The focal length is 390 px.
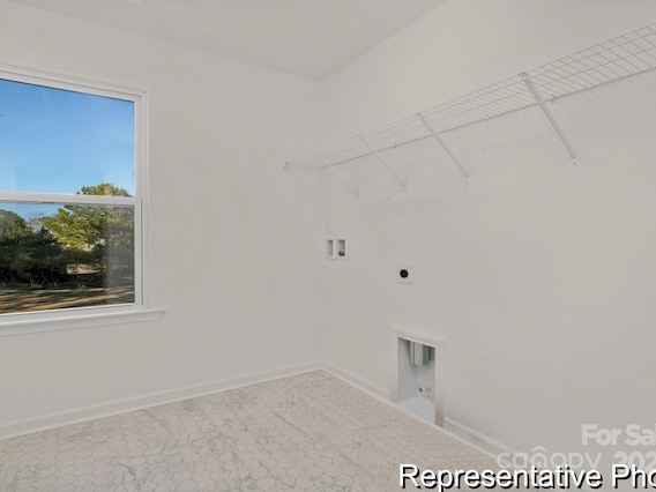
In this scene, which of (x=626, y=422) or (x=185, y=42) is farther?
(x=185, y=42)

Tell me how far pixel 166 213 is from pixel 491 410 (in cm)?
224

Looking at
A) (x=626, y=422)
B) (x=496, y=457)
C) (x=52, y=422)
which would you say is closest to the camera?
(x=626, y=422)

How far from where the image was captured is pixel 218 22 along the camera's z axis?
2.36m

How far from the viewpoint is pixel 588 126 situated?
158 centimetres

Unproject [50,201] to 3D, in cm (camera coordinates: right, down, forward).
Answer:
(-163, -26, 232)

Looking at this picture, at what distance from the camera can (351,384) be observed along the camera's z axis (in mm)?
2864

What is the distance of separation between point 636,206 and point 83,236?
2850 millimetres

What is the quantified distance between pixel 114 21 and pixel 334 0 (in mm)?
1318

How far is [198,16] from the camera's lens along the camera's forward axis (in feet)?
7.55

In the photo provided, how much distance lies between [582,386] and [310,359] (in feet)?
6.59

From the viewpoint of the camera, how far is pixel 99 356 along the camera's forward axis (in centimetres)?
241

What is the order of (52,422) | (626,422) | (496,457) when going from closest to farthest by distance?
(626,422) → (496,457) → (52,422)

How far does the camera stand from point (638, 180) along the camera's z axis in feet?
4.75

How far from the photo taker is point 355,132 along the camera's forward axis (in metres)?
2.84

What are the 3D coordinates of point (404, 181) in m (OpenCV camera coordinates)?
(0.48, -0.40, 2.44)

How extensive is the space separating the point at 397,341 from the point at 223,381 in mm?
1279

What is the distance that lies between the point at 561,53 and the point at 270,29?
1.64m

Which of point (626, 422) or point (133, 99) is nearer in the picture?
point (626, 422)

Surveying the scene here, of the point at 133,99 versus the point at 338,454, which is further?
the point at 133,99

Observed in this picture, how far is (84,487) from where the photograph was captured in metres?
1.72

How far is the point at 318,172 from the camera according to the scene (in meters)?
3.23

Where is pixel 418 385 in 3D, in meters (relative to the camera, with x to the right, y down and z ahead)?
(0.59, 0.91, 2.55)
